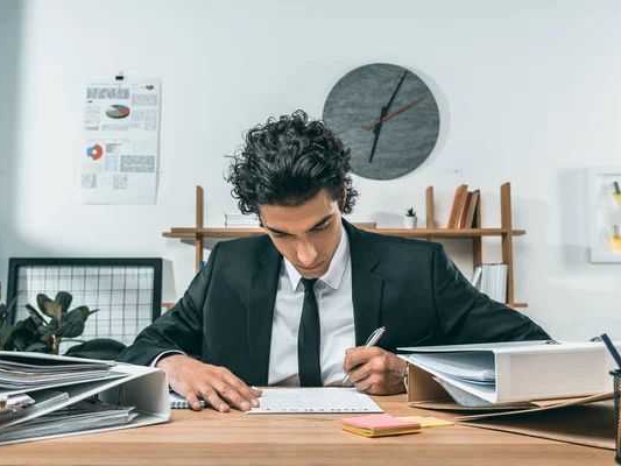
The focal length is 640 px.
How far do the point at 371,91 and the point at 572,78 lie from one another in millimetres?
959

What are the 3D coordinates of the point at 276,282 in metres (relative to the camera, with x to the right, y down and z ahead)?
(-0.08, 0.12, 1.57)

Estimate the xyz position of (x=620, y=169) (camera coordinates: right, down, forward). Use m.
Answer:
(1.44, -0.30, 2.93)

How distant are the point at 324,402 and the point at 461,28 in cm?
246

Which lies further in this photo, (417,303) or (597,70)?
(597,70)

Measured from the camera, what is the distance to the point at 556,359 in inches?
33.6

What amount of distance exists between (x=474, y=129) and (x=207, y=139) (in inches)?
49.5

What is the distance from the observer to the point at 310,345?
147cm

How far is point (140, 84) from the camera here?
3.01 meters

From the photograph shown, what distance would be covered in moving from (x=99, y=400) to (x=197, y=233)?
1.76m

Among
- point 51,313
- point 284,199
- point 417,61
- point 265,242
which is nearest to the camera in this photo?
point 284,199

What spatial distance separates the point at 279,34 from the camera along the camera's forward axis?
3032 millimetres

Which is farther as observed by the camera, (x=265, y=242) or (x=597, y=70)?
(x=597, y=70)

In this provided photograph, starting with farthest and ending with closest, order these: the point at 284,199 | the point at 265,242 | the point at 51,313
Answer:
the point at 51,313, the point at 265,242, the point at 284,199

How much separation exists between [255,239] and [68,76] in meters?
1.82

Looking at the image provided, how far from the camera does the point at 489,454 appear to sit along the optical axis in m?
0.69

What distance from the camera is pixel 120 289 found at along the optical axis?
9.59 feet

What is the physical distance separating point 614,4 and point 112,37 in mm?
2403

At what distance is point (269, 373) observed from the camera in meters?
1.52

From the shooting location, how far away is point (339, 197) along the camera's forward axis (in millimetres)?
1515

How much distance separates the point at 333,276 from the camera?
62.3 inches

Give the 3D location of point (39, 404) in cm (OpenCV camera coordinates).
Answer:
(-34, 21, 79)

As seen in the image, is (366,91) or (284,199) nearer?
(284,199)
